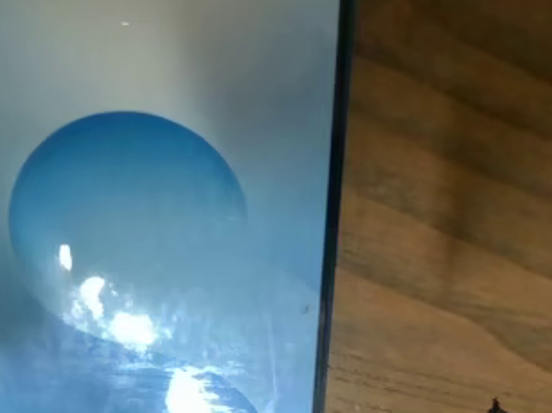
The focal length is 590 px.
So how far away from us is the spot at pixel (335,137) in this picture?
A: 10 cm
B: 20 cm
C: 14 cm
A
So how far away from us is the spot at pixel (277,33) in this picture?
A: 21 cm
B: 10 cm
B
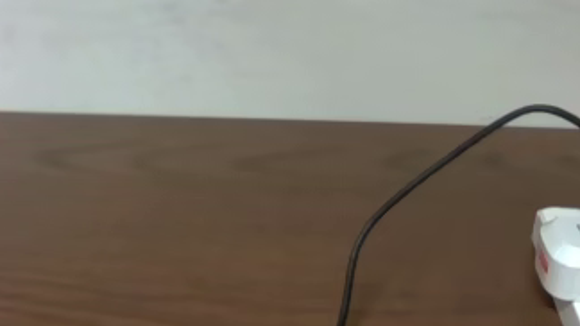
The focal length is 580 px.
So how far away from us is the spot at pixel (6,300) in this picture?
A: 39 cm
B: 18 cm
C: 8 cm
A
So how far away from us is the spot at pixel (494,160) in this picture?
A: 25 cm
B: 12 cm
C: 6 cm
D: 52 cm
D
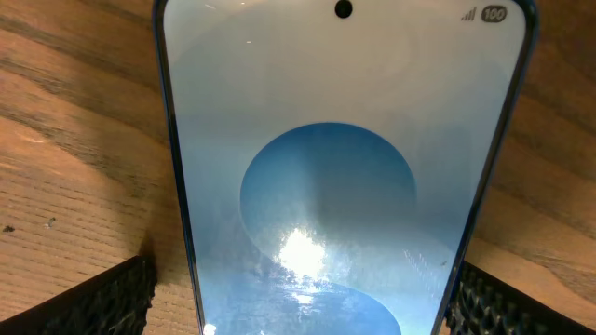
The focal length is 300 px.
So how far away from us is the spot at pixel (399,265) in this picture?
A: 8 cm
B: 15 cm
A
So how far away from us is the spot at pixel (450,82) in this picture?
A: 4 cm
B: 6 cm
B
